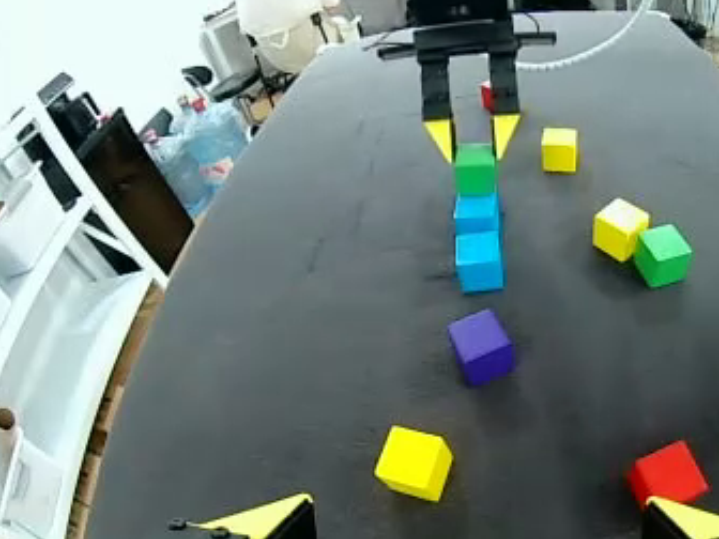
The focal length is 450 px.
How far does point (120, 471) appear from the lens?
322 millimetres

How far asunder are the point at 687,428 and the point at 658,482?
5.8 centimetres

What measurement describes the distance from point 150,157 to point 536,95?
1.896 meters

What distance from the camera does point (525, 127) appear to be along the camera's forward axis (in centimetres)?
44.8

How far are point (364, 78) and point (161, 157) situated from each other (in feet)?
5.283

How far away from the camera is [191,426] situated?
1.066ft

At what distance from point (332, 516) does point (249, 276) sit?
0.241 m

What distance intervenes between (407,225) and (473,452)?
0.692 ft

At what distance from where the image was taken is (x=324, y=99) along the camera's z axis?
0.662 meters

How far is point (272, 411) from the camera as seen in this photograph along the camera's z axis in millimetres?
307

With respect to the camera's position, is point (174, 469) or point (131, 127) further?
point (131, 127)

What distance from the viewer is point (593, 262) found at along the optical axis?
300 millimetres

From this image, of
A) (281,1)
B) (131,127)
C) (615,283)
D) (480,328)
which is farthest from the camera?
(281,1)

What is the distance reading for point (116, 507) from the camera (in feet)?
0.981

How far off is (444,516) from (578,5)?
9.710 feet

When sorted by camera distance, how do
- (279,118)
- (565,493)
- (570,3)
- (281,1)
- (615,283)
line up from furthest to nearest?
1. (570,3)
2. (281,1)
3. (279,118)
4. (615,283)
5. (565,493)

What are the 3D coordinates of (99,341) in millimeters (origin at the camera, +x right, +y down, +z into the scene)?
(-1033, 223, 1536)

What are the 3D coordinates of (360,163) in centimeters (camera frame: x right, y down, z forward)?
(-0.2, -11.6, 49.0)

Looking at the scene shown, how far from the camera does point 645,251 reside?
0.858ft

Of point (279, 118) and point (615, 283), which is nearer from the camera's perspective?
point (615, 283)

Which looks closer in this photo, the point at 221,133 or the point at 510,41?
the point at 510,41

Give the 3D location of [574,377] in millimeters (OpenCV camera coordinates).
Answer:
(130, 65, 246)

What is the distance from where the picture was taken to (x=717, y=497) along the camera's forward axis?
0.162m
